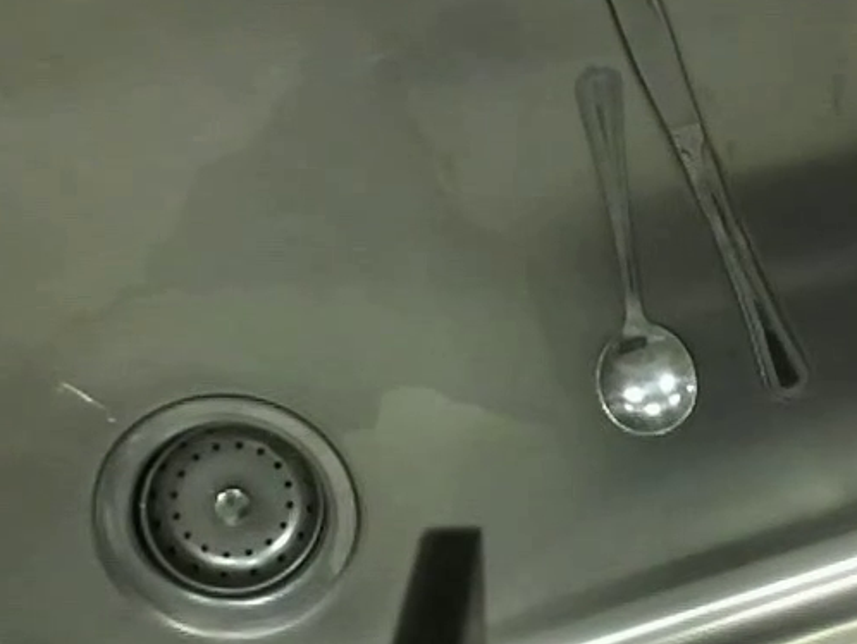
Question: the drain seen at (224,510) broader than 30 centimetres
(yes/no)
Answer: No

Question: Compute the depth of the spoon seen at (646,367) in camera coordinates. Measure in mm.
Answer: 553 millimetres

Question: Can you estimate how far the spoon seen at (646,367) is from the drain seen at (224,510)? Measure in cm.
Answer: 19.5 centimetres

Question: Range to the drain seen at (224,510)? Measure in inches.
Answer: 21.8 inches

